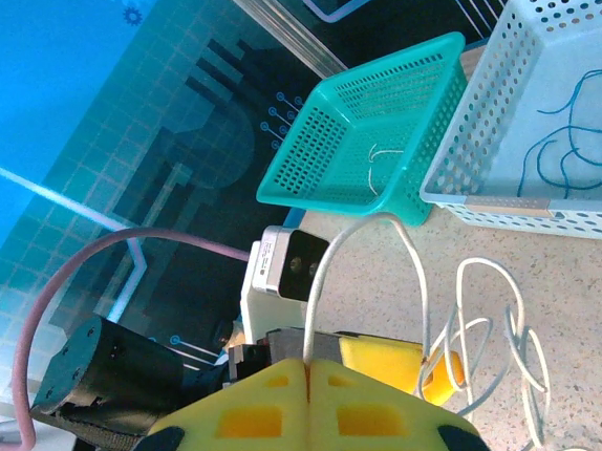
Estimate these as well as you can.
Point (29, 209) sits 24.8 inches from the camera.
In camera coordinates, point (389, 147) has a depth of 26.6 inches.
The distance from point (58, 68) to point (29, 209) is 8.8 inches.
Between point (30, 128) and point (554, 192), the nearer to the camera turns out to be point (554, 192).
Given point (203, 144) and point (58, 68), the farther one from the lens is point (203, 144).
